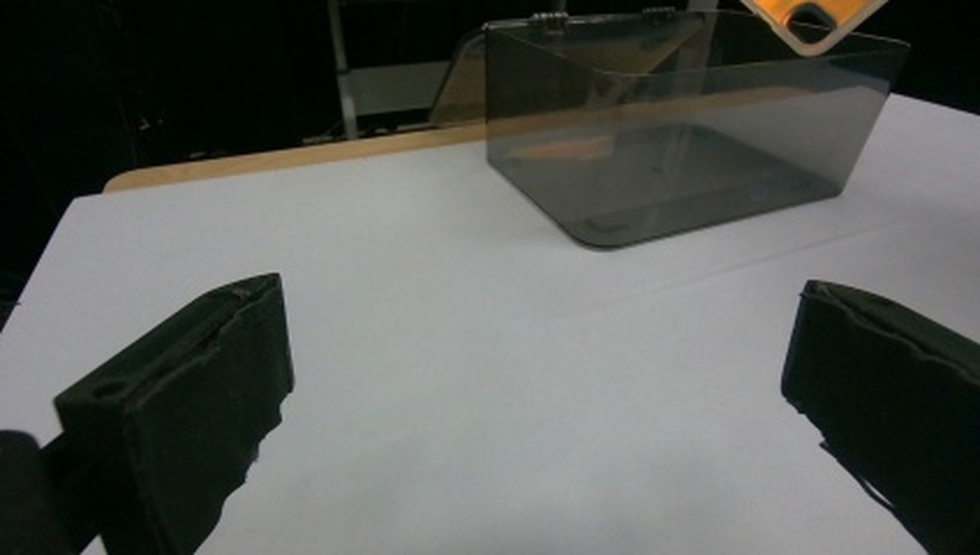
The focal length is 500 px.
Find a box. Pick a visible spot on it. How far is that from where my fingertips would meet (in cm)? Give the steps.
Where the fingertips would meet: at (532, 311), depth ≈ 11.4 cm
Box: at (671, 130), depth ≈ 26.0 cm
Ahead = object depth − fingertip depth = 26.0 − 11.4 = 14.6 cm
Right of the fingertips ≈ 8.5 cm
Down from the fingertips ≈ -8.4 cm
Distance = √(ahead² + right² + down²) = √(14.6² + 8.5² + (-8.4)²) = 18.9 cm
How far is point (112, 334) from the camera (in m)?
0.235
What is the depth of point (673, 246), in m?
0.301
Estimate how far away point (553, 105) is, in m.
0.286
